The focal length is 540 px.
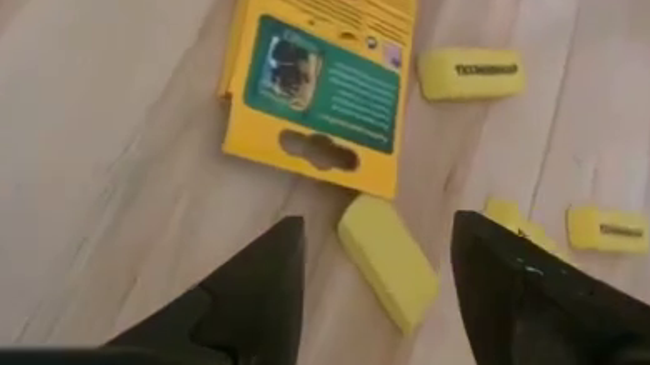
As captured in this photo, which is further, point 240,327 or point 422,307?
point 422,307

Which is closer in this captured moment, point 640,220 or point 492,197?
point 492,197

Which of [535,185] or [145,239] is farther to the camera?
[535,185]

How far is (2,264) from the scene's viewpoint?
144 mm

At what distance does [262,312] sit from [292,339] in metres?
0.023

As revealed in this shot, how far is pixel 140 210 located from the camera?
0.539 feet

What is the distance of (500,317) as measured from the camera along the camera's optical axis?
0.084 meters

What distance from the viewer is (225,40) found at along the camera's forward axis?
184 millimetres

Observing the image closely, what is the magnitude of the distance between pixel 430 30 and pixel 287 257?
18.2 cm

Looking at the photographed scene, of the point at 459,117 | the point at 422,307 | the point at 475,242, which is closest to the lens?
the point at 475,242

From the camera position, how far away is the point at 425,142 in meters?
0.230

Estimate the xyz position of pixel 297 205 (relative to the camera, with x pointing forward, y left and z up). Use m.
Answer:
(0.194, 0.010, -0.008)

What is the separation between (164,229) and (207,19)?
0.071 metres

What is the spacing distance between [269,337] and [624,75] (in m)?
0.333

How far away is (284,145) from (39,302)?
8.4 cm

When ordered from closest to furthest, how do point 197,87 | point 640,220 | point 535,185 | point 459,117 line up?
point 197,87
point 459,117
point 535,185
point 640,220

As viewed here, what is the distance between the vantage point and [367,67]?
0.202m

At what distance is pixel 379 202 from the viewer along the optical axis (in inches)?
7.90

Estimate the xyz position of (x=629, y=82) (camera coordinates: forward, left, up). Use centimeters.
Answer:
(33.0, -19.1, 6.3)

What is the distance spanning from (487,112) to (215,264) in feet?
0.489

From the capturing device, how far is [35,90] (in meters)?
0.151

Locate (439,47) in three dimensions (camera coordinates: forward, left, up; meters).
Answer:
(0.240, -0.052, 0.061)

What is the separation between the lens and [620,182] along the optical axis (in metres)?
0.313
